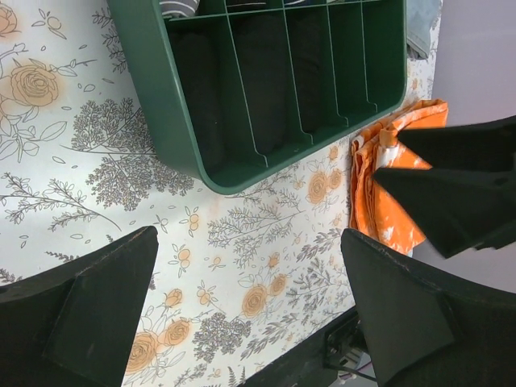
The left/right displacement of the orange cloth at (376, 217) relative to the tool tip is 7.6 inches right.
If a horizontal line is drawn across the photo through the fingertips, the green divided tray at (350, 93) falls above it.
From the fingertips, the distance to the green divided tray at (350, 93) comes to 11.1 inches.
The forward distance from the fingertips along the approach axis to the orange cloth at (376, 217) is 8.0 inches.
